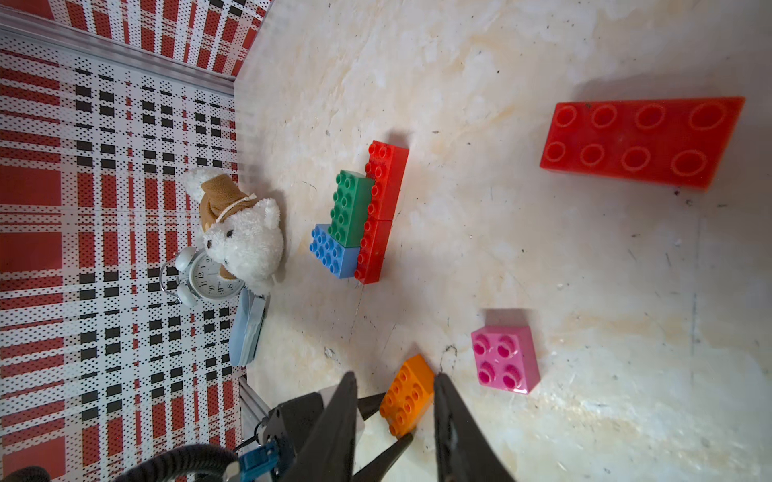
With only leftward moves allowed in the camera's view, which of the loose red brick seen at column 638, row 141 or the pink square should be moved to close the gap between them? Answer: the loose red brick
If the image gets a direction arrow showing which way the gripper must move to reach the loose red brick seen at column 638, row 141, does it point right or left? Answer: right
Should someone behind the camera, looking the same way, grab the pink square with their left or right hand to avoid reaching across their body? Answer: right
